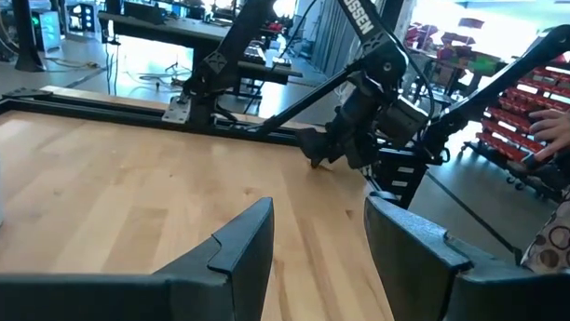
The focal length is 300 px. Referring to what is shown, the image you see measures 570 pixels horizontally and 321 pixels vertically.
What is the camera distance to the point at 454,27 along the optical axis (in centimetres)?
411.8

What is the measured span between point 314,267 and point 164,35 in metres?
1.091

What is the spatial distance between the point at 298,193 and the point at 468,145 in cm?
397.9

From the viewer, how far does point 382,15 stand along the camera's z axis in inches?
24.88

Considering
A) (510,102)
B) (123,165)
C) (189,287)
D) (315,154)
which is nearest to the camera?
(189,287)

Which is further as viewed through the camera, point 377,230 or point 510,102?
point 510,102

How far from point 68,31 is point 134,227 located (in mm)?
5354

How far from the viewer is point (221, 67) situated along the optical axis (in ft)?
2.002

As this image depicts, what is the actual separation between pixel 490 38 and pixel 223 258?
483.7 centimetres

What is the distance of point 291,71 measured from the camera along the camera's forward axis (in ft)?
4.141

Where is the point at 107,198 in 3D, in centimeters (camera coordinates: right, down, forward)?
(-24.9, 5.4, 42.4)

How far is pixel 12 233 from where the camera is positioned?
0.340 metres

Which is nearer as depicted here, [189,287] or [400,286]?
[189,287]

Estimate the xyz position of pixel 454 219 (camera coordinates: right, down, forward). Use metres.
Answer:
(1.266, 0.440, 2.222)

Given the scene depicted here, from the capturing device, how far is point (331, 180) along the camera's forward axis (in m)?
0.613

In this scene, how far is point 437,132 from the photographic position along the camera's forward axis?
0.768 m

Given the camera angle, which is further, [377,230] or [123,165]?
[123,165]

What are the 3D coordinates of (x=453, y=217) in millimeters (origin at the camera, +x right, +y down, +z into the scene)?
(1274, 431, 2248)

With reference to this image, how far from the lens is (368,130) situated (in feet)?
1.798

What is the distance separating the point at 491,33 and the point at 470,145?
1477mm

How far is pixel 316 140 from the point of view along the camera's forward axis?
1.921 ft

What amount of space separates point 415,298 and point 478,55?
4305 mm

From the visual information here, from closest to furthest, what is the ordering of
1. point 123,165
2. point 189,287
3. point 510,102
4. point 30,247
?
point 189,287, point 30,247, point 123,165, point 510,102
